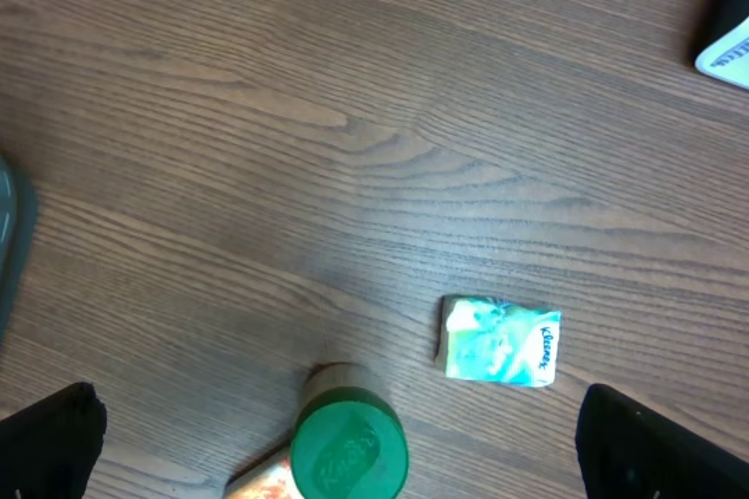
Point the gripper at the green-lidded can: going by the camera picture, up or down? Down
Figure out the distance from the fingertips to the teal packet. 9.2in
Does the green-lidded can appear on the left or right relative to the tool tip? Right
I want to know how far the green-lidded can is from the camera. 9.4in
